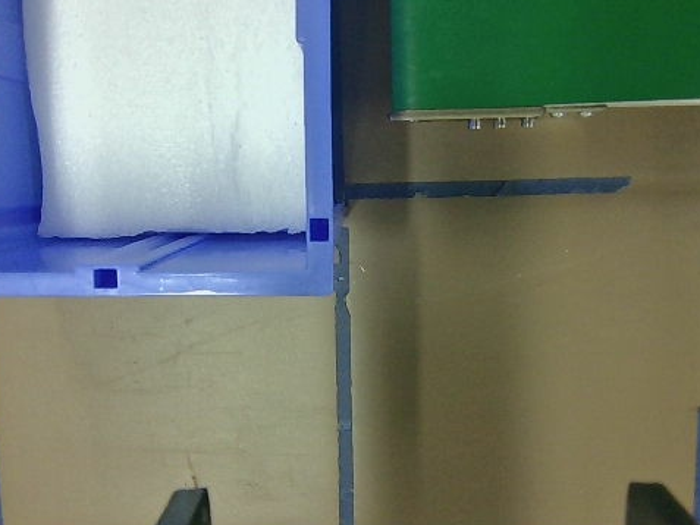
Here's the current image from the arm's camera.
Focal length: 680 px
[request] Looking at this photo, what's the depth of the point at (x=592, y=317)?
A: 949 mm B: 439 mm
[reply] B: 439 mm
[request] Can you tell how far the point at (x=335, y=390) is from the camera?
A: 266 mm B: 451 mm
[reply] B: 451 mm
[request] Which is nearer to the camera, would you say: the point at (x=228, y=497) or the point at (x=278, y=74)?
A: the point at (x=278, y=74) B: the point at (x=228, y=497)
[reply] A: the point at (x=278, y=74)
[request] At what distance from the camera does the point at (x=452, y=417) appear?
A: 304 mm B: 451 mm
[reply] B: 451 mm
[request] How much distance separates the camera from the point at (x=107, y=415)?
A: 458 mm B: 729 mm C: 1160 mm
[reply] A: 458 mm
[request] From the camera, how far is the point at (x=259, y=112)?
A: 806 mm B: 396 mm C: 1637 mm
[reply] B: 396 mm
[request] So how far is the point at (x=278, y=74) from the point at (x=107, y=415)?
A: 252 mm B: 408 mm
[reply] A: 252 mm
